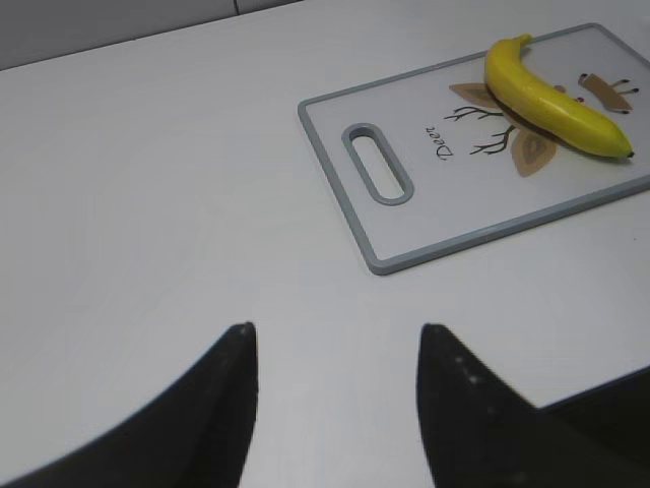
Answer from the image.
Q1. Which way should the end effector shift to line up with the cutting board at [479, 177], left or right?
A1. right

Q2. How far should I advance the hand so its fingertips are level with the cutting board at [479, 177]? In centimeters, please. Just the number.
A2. 32

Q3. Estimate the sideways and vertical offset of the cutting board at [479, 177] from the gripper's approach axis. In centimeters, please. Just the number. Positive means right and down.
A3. 13, 4

